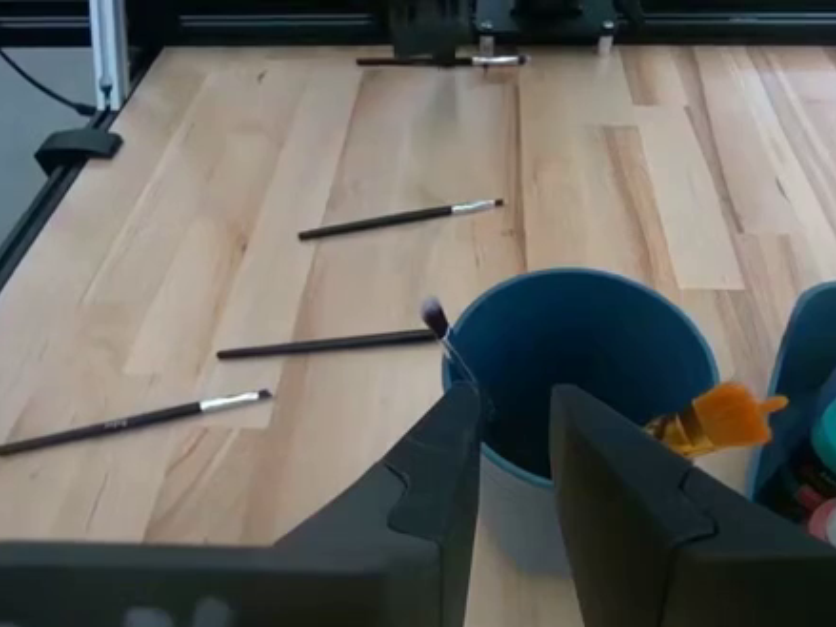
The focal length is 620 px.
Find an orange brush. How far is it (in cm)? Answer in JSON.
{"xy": [722, 422], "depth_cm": 13.9}
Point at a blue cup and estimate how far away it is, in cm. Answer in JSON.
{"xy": [577, 326], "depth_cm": 22.9}
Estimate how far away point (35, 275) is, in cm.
39.2
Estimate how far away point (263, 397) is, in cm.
33.3
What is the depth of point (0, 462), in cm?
31.0
